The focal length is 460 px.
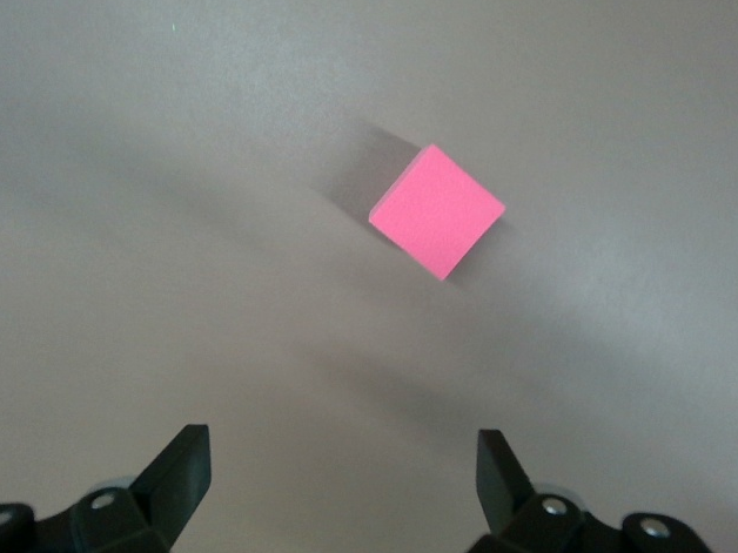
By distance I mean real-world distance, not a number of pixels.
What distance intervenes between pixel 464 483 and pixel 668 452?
17.5 cm

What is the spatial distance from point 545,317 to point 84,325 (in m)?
0.360

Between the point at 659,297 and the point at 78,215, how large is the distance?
1.460ft

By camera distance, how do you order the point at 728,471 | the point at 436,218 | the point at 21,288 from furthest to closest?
the point at 728,471 → the point at 21,288 → the point at 436,218

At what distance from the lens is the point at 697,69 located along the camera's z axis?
314mm

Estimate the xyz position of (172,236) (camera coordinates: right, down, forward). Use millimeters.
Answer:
(-146, -30, 338)

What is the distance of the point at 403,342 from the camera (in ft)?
1.172

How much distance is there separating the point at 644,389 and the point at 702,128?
20.4 centimetres

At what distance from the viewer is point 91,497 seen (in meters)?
0.104

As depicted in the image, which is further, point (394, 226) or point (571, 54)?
point (571, 54)

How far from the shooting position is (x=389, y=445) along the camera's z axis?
1.237ft

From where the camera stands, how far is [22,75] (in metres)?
0.314

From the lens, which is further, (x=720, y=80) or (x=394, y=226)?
(x=720, y=80)

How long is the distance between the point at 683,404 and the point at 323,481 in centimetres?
30.7

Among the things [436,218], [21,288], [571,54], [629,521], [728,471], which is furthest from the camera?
[728,471]

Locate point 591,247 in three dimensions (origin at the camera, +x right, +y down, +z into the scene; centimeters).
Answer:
(16.8, -2.2, 34.1)

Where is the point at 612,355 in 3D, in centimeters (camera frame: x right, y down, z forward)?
(19.5, 6.3, 36.0)

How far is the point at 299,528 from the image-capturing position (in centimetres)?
39.4

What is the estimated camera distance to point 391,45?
0.310 meters

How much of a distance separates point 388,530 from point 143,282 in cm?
29.2

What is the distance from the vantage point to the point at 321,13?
1.004 feet

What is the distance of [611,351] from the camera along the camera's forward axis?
360 mm

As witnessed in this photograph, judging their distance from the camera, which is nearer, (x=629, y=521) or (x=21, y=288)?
(x=629, y=521)
